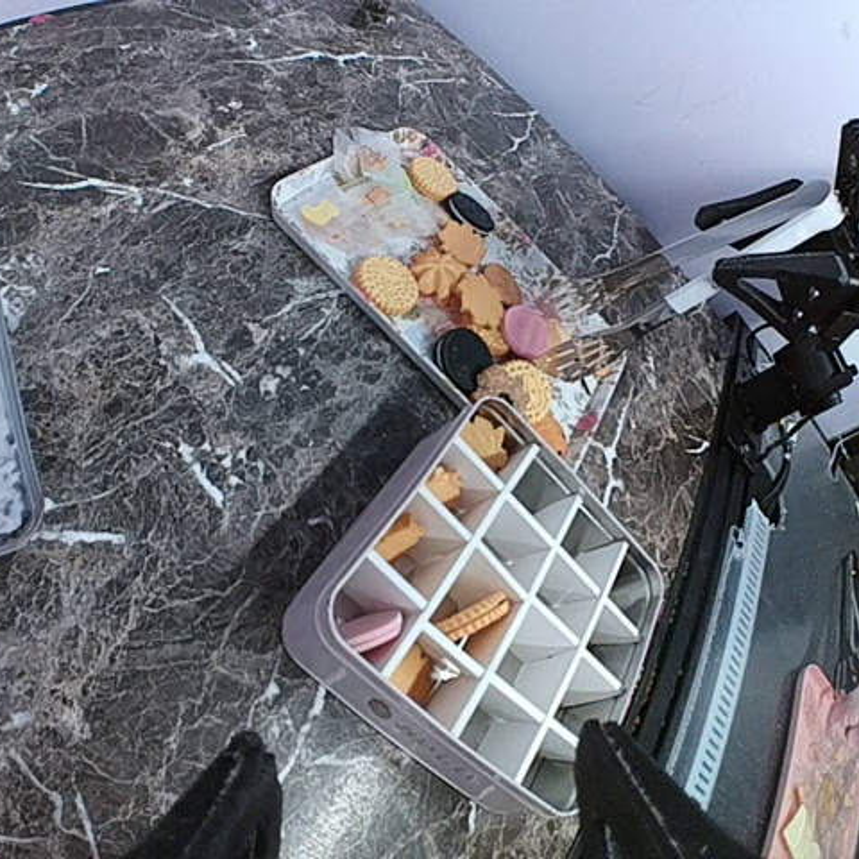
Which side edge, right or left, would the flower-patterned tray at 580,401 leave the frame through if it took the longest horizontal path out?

left

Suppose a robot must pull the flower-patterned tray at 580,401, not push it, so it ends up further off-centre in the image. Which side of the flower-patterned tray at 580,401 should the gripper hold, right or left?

right

